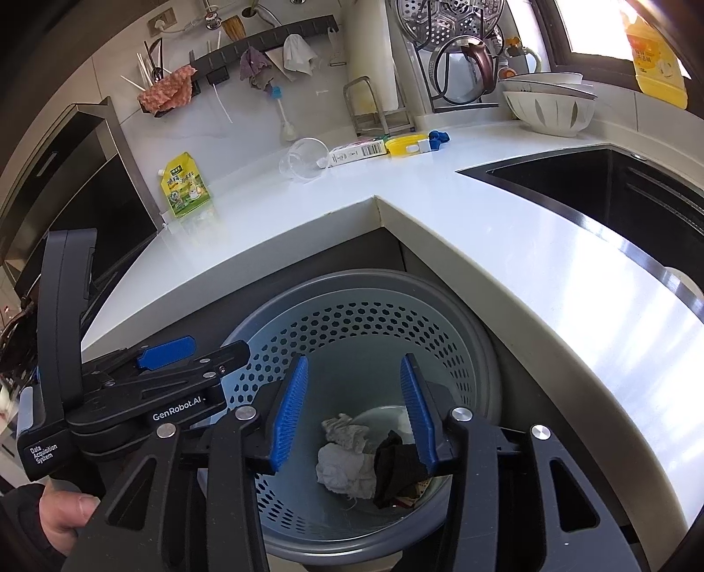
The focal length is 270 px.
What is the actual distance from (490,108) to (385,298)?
2.035 ft

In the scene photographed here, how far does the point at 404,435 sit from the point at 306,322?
0.23 metres

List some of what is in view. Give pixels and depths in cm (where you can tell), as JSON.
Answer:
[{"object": "clear plastic cup", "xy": [304, 159]}, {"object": "yellow-green pouch", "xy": [185, 185], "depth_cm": 63.3}, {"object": "dish rack", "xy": [463, 107], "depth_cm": 44.4}, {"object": "dark sink", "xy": [594, 194]}, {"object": "blue-grey perforated trash basket", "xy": [467, 335], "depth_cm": 18.6}, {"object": "yellow lidded container", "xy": [403, 145], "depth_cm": 36.1}]

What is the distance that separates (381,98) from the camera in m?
0.48

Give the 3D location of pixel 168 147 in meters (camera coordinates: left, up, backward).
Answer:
(0.548, 0.452, -0.565)

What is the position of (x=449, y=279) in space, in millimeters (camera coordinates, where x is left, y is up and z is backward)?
(-66, 14, -179)

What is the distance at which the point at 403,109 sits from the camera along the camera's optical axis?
510 mm

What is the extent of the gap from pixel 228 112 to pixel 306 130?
243mm

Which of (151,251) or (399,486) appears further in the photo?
(151,251)

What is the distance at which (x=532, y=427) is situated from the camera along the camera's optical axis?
0.214 ft

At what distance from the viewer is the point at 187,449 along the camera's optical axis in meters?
0.06

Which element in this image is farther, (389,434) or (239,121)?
(239,121)

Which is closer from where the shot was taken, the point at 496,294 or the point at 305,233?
the point at 496,294

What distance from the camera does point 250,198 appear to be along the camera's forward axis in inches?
17.76

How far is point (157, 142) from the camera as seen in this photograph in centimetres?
54.3

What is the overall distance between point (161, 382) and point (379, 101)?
638 mm

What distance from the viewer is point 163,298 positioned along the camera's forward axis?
0.25 metres

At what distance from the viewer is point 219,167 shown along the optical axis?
66.2 cm
